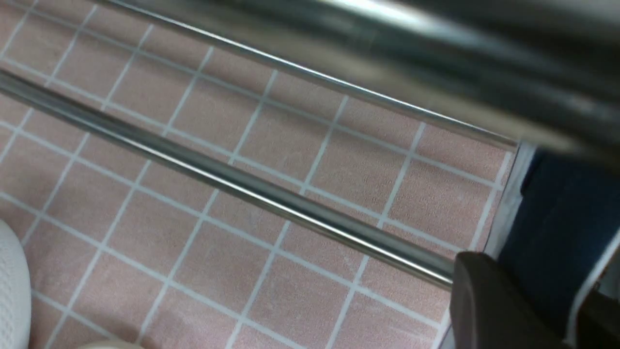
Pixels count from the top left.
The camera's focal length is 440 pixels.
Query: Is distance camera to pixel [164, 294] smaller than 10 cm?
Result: no
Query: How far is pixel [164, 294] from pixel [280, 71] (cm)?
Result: 16.1 cm
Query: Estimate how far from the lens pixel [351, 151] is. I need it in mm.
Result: 274 mm
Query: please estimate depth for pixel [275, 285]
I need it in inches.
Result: 10.2 in
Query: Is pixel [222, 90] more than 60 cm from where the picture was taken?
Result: no
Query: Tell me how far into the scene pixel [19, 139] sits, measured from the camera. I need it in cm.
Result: 32.4 cm
